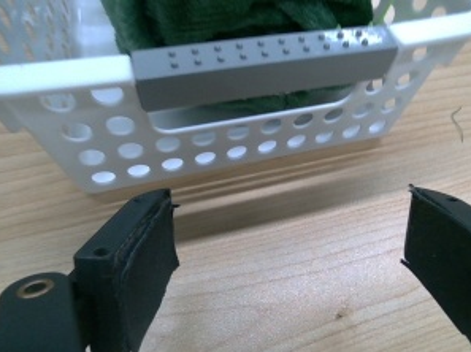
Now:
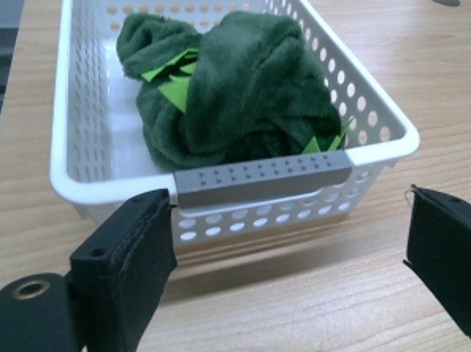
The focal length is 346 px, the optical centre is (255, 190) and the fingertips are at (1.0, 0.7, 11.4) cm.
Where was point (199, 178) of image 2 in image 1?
[167, 59]
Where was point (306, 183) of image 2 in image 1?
[331, 71]
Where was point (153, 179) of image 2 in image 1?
[99, 62]
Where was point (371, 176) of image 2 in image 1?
[417, 79]
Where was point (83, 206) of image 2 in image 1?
out of view
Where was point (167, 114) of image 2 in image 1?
out of view
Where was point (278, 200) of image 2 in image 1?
[289, 111]
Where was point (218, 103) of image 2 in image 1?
out of view
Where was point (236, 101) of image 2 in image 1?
out of view
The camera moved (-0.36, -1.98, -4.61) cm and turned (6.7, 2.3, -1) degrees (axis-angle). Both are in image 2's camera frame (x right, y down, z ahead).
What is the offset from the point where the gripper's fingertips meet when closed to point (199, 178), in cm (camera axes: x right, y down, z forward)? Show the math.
Match in image 1: (167, 59)
Lens distortion: small
Without the rotation = (167, 59) rotated by (-6.7, -2.3, 1) degrees = (157, 101)
Shift in y = 101 - 178 = -77 px
Pixels from centre = 101 - 190 = -89 px
Depth = (focal length * move down - pixels from centre * move ahead) / shift = (346 * (-1.98) - (-89) * (-4.61)) / (-77) = (-685.08 - 410.29) / (-77) = -1095.37 / (-77) = 14.2 cm
Right of the camera = (x - centre x) * depth / focal length = (199 - 255) * 14.2 / 346 = -2.3 cm
Down from the camera = (y - centre y) * depth / focal length = (178 - 190) * 14.2 / 346 = -0.5 cm
From the fingertips = (right, down, depth) - fingertips = (-2.3, -0.5, 14.2) - (1.0, 0.7, 11.4) = (-3.3, -1.2, 2.8) cm
Is that point where the fingertips would close? no
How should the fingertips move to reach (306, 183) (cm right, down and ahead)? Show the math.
Match in image 1: (331, 71)
Lens distortion: small
Without the rotation = (331, 71) rotated by (-6.7, -2.3, 1) degrees = (316, 117)
Shift in y = 117 - 183 = -66 px
Pixels from centre = 117 - 190 = -73 px
Depth = (focal length * move down - pixels from centre * move ahead) / shift = (346 * (-1.98) - (-73) * (-4.61)) / (-66) = (-685.08 - 336.53) / (-66) = -1021.61 / (-66) = 15.5 cm
Right of the camera = (x - centre x) * depth / focal length = (306 - 255) * 15.5 / 346 = 2.3 cm
Down from the camera = (y - centre y) * depth / focal length = (183 - 190) * 15.5 / 346 = -0.3 cm
From the fingertips = (right, down, depth) - fingertips = (2.3, -0.3, 15.5) - (1.0, 0.7, 11.4) = (1.3, -1.0, 4.1) cm
Is that point where the fingertips would close? no
